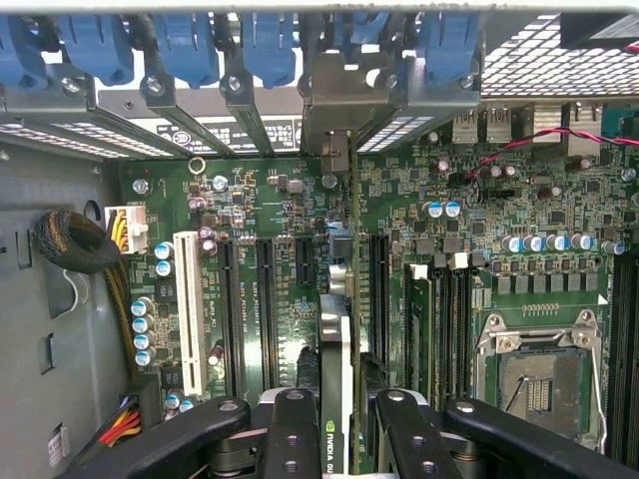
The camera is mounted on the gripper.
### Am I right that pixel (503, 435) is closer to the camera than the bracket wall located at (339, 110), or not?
Yep.

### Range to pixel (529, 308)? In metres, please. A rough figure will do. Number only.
0.23

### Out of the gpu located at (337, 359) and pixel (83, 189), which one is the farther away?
pixel (83, 189)

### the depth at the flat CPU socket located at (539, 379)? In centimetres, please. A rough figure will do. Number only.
23

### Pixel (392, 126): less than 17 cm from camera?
Yep.

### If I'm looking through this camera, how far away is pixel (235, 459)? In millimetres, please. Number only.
93

